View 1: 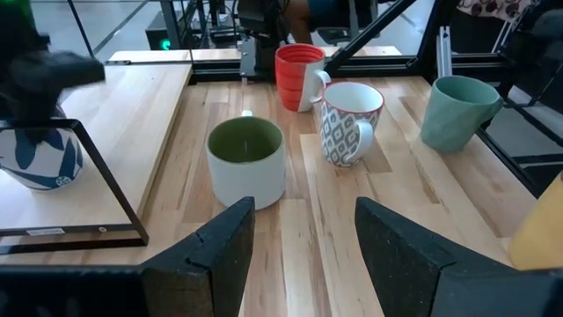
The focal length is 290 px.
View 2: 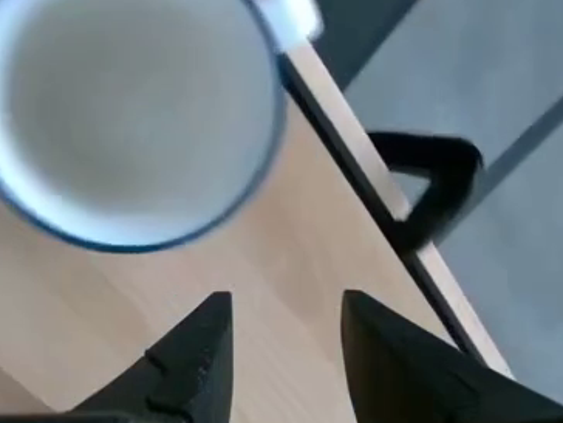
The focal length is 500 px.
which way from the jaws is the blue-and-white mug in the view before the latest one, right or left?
Left
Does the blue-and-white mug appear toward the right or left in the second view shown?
Left
